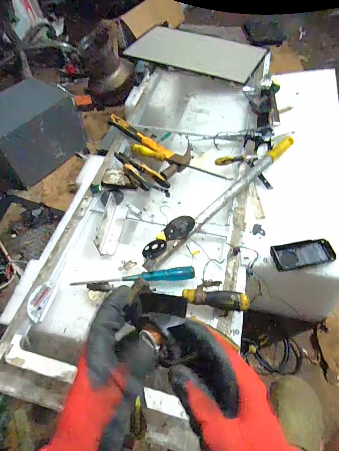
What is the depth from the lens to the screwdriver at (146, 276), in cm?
53.1
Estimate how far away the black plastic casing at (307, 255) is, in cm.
55.2
